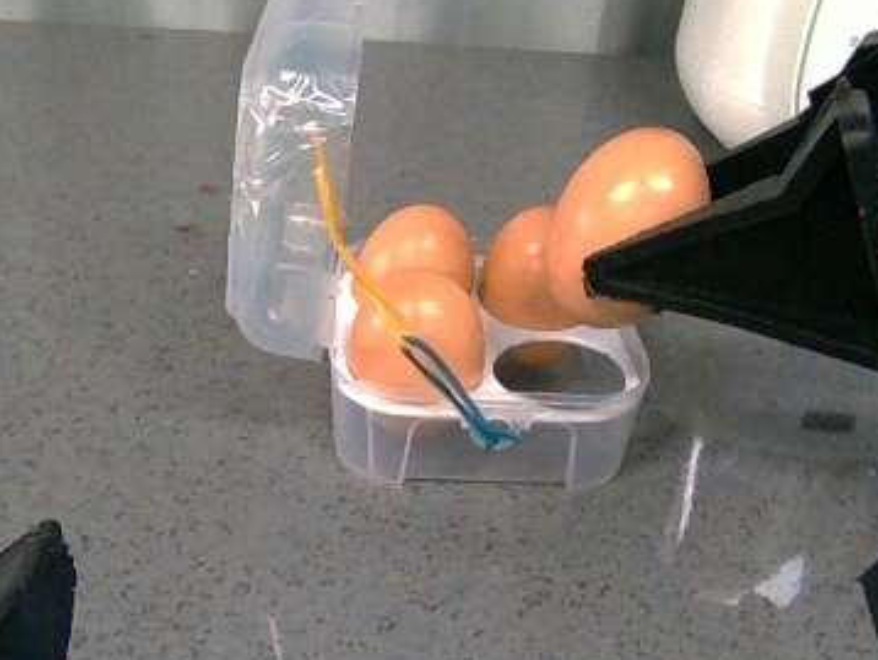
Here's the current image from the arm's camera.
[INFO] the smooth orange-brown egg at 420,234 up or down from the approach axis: down
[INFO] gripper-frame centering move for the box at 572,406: right: 4.7 centimetres / down: 8.8 centimetres
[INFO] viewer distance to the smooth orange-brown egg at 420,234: 32.3 centimetres
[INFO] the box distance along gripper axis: 16.5 centimetres
